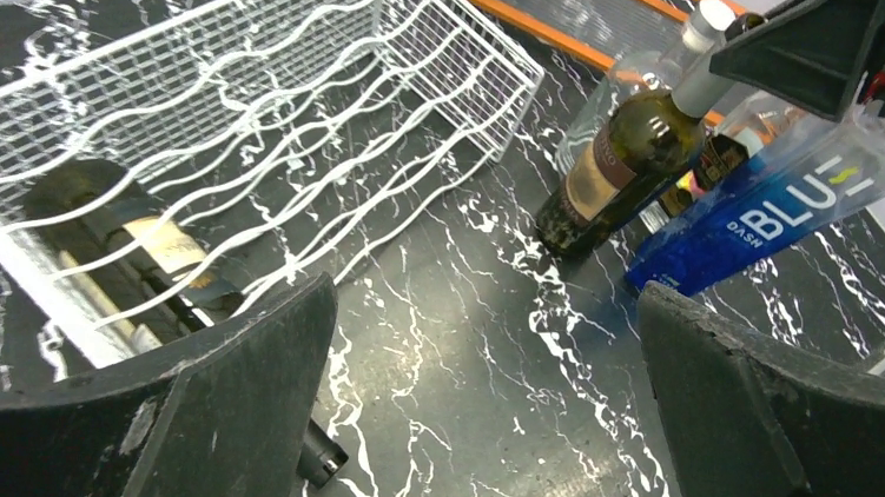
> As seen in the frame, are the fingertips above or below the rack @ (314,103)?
below
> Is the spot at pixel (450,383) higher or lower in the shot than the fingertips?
lower
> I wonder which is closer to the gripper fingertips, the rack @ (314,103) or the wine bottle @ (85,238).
wine bottle
